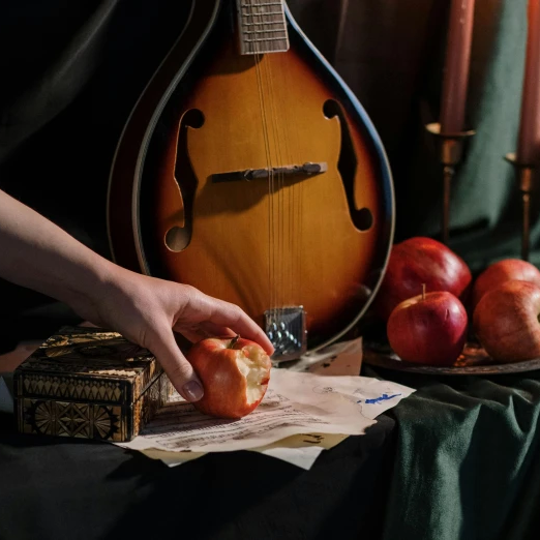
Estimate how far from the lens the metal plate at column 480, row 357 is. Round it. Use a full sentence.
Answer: In this image, the depth of the metal plate at column 480, row 357 is roughly 139 cm.
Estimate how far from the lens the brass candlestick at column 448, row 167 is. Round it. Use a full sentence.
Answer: In this image, the depth of the brass candlestick at column 448, row 167 is roughly 151 cm.
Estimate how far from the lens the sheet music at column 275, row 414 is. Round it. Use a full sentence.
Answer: In this image, the depth of the sheet music at column 275, row 414 is roughly 125 cm.
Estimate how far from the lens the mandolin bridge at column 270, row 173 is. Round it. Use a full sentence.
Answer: In this image, the depth of the mandolin bridge at column 270, row 173 is roughly 134 cm.
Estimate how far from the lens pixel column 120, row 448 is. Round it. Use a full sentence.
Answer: In this image, the depth of pixel column 120, row 448 is roughly 119 cm.
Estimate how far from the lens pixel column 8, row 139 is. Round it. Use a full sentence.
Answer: In this image, the depth of pixel column 8, row 139 is roughly 140 cm.
